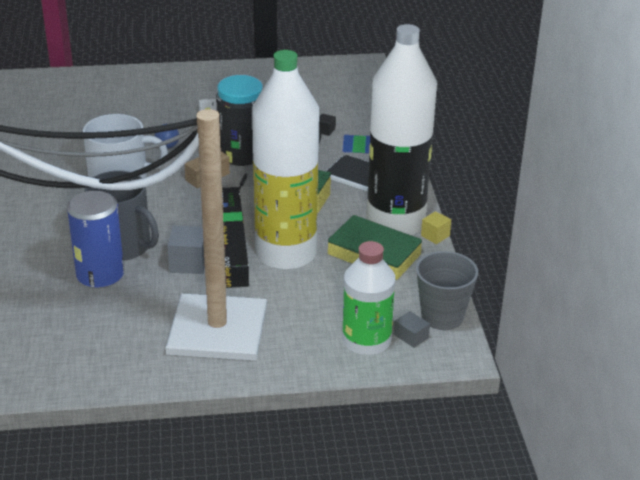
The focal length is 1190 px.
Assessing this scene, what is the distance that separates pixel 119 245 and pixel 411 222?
422mm

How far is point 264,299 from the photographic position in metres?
1.594

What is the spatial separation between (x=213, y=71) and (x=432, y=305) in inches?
30.92

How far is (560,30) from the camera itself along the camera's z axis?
6.923 feet

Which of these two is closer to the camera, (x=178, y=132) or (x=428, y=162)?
(x=428, y=162)

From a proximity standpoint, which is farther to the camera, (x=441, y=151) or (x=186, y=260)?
(x=441, y=151)

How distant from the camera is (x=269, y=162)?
1.575 meters

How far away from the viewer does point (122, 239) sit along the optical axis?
1.661m

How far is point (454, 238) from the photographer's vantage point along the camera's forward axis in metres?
3.091

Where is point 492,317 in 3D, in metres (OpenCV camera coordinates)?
(0.411, 0.185, 2.835)

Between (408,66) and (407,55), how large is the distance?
15 mm

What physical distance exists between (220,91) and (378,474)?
0.967 m

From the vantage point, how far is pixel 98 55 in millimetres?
3881

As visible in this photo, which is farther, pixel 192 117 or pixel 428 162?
pixel 192 117

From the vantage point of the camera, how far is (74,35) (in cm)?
399.4

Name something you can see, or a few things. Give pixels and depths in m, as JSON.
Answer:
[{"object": "sponge", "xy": [367, 230], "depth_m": 1.704}, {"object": "cup", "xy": [443, 300], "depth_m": 1.531}]

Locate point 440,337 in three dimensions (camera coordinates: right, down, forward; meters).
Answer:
(0.158, 0.128, 1.560)

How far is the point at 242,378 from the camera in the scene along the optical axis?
1491mm
